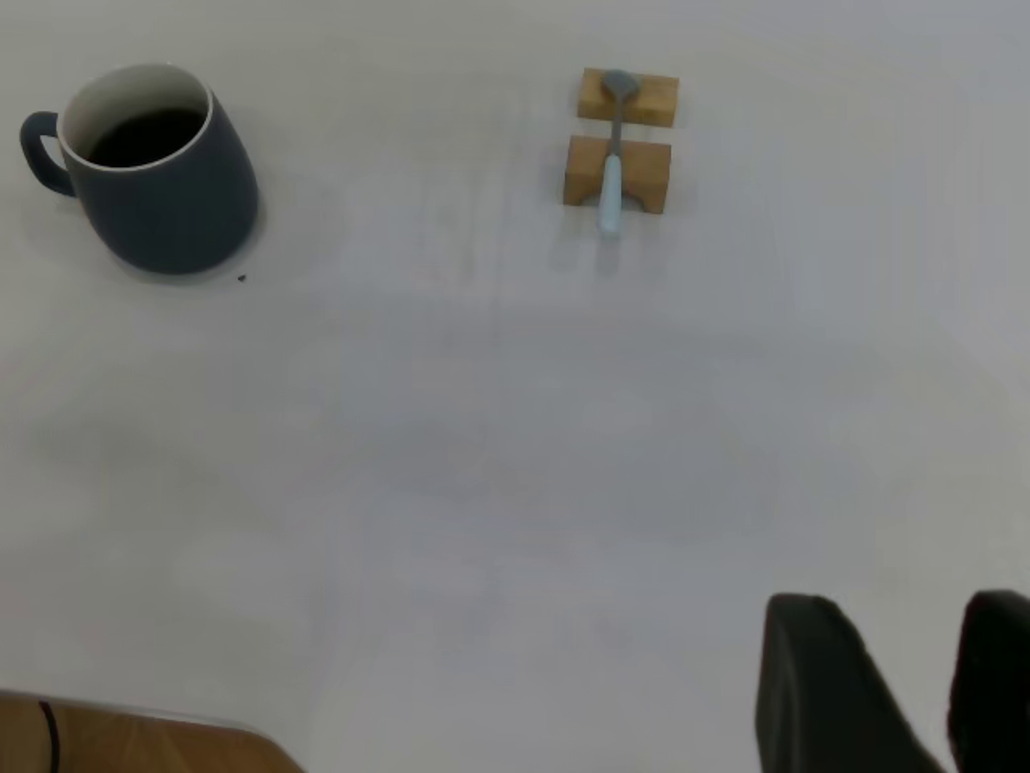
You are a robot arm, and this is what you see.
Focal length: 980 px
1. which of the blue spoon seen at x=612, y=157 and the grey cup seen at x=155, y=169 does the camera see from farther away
the blue spoon
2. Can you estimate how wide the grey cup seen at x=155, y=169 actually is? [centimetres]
8.8 centimetres
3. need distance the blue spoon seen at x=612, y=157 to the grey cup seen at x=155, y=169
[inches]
9.7 inches
